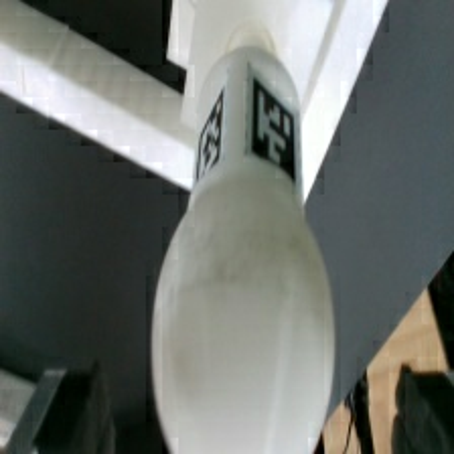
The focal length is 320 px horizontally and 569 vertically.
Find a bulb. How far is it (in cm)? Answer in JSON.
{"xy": [240, 305], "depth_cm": 8.3}
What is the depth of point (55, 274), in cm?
31.7
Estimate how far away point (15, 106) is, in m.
0.240
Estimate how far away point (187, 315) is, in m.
0.087
